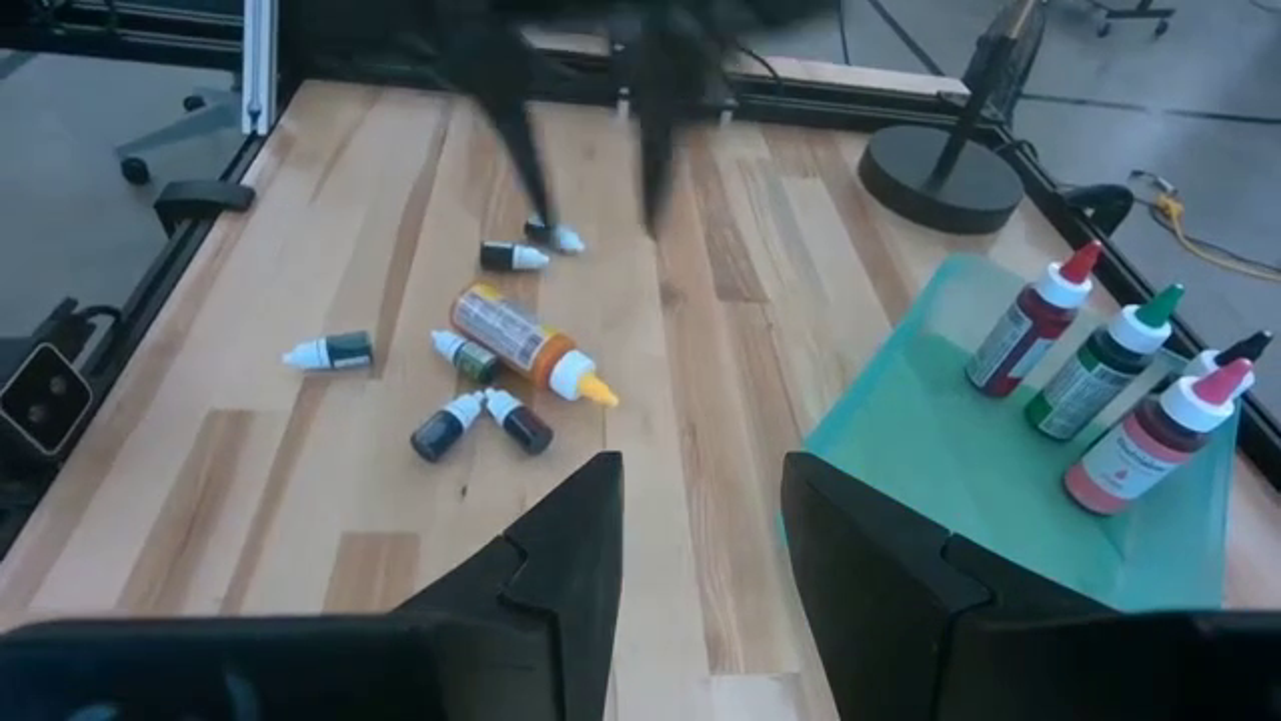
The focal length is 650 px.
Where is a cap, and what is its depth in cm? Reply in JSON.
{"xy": [1197, 407], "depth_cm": 33.2}
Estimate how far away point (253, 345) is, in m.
0.39
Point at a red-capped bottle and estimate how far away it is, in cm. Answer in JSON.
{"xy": [1037, 317], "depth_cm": 40.2}
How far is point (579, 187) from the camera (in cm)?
55.8
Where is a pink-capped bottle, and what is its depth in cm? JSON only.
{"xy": [1149, 443], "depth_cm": 34.9}
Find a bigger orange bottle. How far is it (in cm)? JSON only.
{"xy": [535, 349], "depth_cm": 38.1}
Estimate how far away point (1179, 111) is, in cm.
328.2
